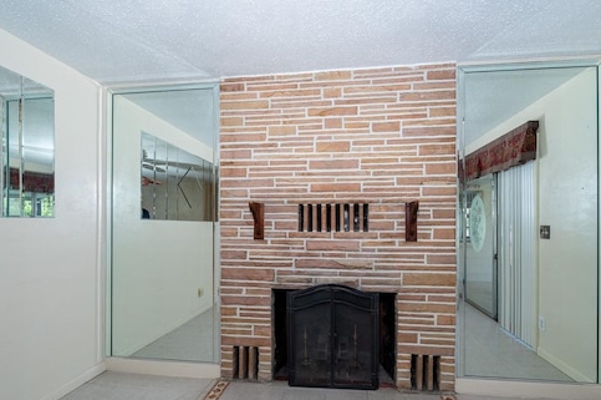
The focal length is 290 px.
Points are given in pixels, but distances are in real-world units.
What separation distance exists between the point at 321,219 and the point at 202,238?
53.8 inches

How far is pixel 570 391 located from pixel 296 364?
6.84 ft

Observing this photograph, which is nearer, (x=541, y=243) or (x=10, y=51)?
(x=10, y=51)

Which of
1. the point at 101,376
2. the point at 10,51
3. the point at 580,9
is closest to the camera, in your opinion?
the point at 580,9

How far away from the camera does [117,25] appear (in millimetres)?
2015

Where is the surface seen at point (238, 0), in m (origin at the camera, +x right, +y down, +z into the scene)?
(-0.34, -1.10, 1.76)

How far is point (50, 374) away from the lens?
2160 millimetres

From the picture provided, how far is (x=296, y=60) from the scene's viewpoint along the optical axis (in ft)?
7.81

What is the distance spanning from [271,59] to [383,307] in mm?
2211

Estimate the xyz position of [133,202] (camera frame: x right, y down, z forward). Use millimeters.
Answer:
(-1641, 42, 3005)

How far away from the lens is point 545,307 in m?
2.48

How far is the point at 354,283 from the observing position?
2.36 m

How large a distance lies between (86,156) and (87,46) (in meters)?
0.86

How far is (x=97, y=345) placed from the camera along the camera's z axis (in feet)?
8.47

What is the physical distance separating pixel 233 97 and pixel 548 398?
3477 mm

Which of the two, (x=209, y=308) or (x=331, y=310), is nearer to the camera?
(x=331, y=310)

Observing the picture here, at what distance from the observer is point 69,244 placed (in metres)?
2.39

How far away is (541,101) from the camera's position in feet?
8.64

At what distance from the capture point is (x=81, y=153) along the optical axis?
8.41 ft

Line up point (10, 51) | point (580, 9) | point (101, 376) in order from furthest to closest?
point (101, 376) → point (10, 51) → point (580, 9)

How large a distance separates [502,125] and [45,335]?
13.9ft

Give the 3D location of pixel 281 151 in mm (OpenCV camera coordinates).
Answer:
(-148, -398, 2554)

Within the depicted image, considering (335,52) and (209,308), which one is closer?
(335,52)
